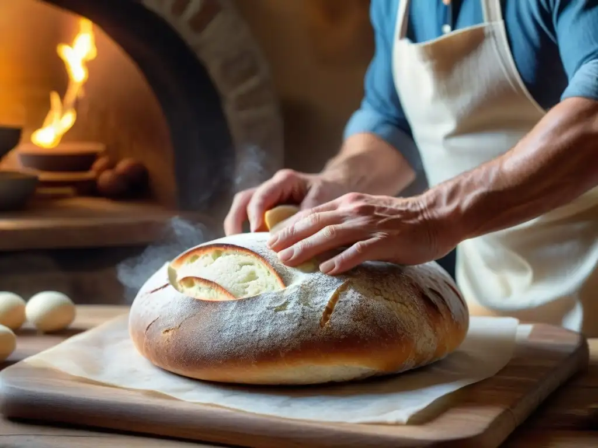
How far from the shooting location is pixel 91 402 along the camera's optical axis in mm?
858

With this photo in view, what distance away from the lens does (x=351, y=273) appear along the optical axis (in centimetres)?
98

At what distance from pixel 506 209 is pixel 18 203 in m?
2.00

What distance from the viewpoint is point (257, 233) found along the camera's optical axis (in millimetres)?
1096

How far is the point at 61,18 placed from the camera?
302cm

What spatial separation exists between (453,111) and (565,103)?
1.08 ft

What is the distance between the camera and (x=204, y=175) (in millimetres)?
2703

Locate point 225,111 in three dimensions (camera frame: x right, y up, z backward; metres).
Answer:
(-0.25, 0.39, -2.59)

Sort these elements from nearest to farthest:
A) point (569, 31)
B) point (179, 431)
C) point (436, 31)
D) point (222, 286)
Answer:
1. point (179, 431)
2. point (222, 286)
3. point (569, 31)
4. point (436, 31)

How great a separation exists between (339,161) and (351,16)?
1186mm

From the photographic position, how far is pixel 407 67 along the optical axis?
1457mm

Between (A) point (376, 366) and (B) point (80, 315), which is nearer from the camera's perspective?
(A) point (376, 366)

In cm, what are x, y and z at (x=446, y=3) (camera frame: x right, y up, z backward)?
(27, 40, -137)

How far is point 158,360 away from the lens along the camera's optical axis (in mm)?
959

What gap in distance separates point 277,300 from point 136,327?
22 centimetres

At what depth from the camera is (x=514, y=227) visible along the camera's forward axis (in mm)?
1361

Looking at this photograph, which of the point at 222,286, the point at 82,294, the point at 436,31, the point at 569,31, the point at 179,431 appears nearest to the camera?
the point at 179,431

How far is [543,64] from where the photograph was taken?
4.17ft

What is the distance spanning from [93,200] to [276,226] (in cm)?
193

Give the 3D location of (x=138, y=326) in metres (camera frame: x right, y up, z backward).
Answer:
(-0.22, -0.14, -1.01)

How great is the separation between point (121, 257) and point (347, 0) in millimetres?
1163

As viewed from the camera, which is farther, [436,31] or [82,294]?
[82,294]
